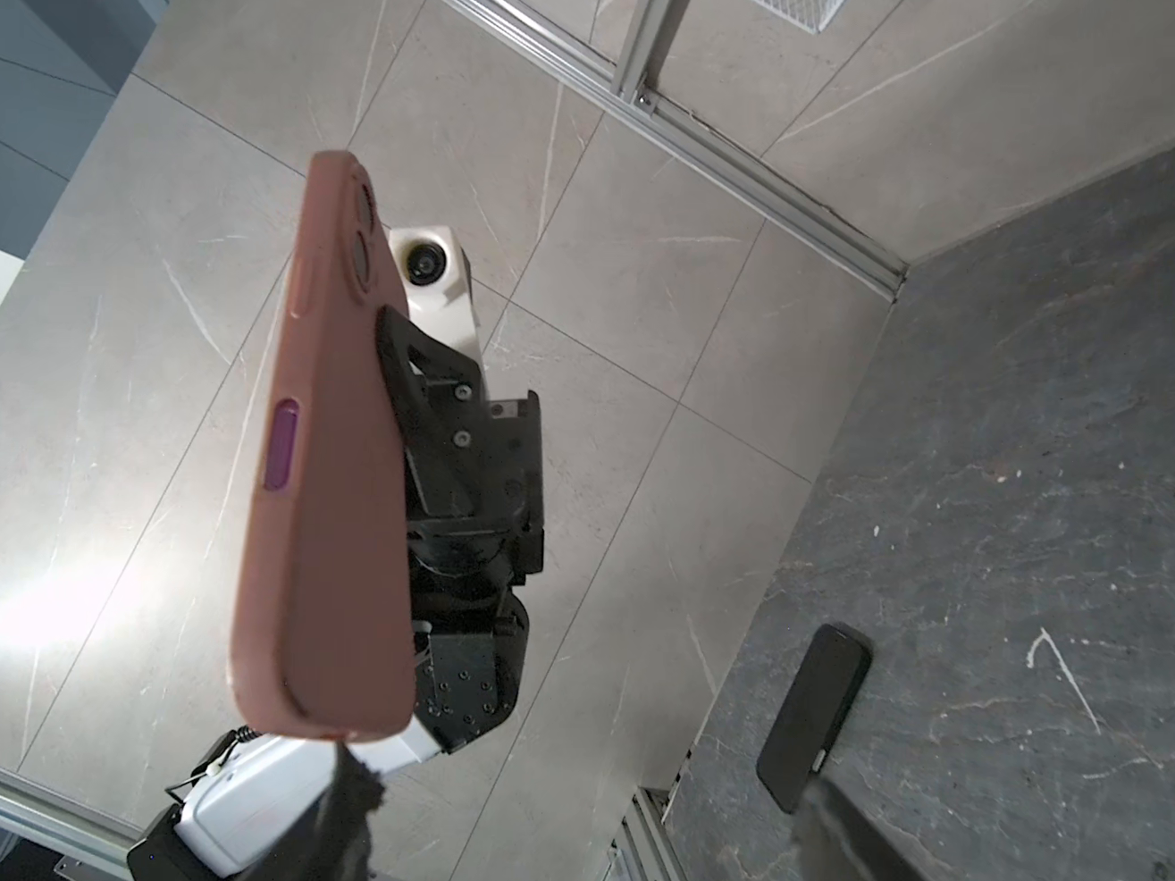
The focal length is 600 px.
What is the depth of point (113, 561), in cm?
69.7
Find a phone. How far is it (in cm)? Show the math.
Position in the image: (837, 658)
Opposite edges: (773, 798), (851, 631)
Size in the image = √((851 − 773)² + (798 − 631)²) = 184 px
Real size ≈ 15.3 cm
Depth = focal length × real size / size in the image = 600 × 15.3 / 184 = 49.9 cm
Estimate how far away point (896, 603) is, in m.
0.509
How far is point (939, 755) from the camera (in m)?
0.408
